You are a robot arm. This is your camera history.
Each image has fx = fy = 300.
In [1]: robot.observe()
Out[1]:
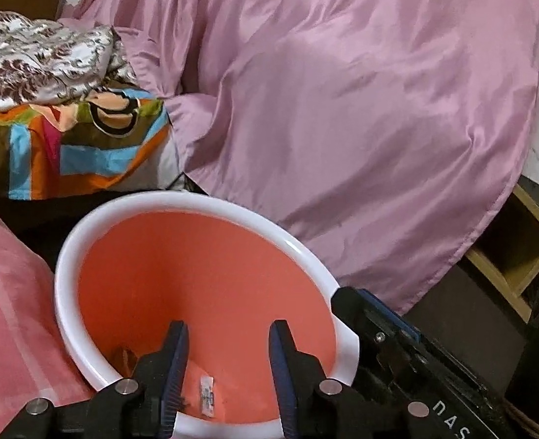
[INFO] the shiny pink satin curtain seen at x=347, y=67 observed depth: 17.4 in.
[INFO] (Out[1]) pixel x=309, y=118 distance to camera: 19.1 in.
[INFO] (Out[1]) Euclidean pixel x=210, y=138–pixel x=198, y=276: 12.7 in.
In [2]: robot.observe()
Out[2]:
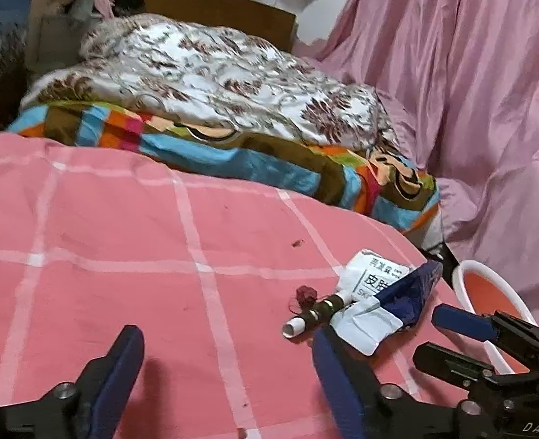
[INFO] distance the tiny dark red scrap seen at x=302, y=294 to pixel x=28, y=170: 8.7 in.
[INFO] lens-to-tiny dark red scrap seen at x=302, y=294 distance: 7.0 in.
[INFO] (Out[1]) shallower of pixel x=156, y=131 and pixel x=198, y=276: Pixel x=198, y=276.
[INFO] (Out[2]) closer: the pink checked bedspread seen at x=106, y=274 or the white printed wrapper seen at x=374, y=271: The pink checked bedspread.
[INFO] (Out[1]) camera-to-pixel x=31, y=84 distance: 19.5 in.
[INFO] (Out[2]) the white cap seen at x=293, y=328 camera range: 6.0 in.
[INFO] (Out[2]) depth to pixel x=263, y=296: 6.9 in.
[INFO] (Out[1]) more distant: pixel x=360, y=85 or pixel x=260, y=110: Pixel x=260, y=110.
